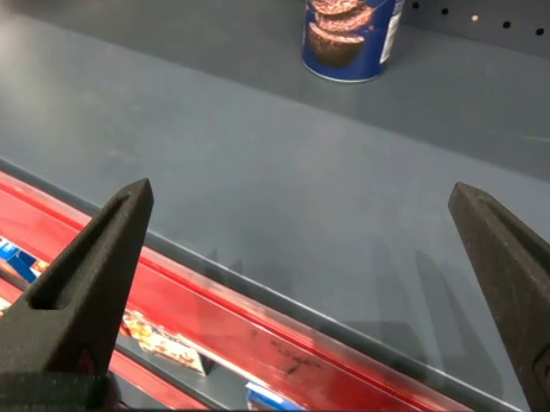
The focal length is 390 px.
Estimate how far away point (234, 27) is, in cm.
32.1
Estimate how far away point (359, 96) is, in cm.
28.2
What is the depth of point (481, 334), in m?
0.184
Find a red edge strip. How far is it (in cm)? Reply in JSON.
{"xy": [266, 346], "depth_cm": 18.0}
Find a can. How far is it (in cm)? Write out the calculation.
Position in the image: (353, 17)
Edges: (304, 36), (393, 36)
Size in the image = 393 - 304 = 89 px
True size ≈ 6.2 cm
Distance = focal length × true size / size in the image = 390 × 6.2 / 89 = 27.2 cm
